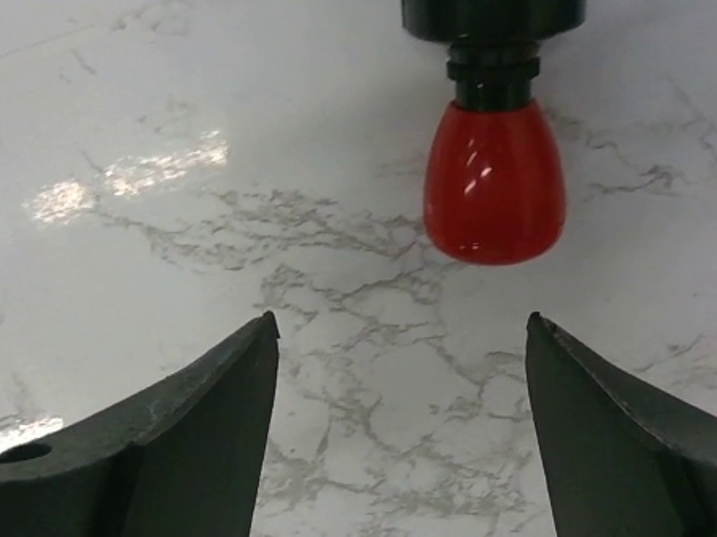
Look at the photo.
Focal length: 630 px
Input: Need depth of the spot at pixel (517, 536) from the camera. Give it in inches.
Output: About 9.2 in
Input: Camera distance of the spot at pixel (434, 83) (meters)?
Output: About 0.159 m
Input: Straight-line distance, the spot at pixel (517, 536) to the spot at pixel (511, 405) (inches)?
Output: About 2.5 in
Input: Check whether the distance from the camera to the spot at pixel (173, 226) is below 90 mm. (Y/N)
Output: N
